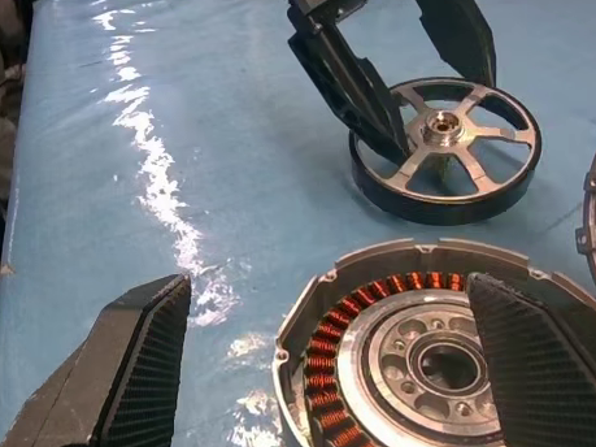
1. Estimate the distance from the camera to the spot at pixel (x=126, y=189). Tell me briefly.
About 27.9 centimeters from the camera.
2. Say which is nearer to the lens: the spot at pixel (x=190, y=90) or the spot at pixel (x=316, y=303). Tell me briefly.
The spot at pixel (x=316, y=303).
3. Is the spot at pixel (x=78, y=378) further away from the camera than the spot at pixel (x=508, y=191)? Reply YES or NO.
NO.
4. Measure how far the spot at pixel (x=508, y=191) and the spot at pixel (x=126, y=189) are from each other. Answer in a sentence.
I get 19.3 centimeters.
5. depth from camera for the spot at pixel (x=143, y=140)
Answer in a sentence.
The camera is 32.3 centimeters from the spot at pixel (x=143, y=140).
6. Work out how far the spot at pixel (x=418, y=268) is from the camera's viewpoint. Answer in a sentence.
That's 17.4 centimeters.
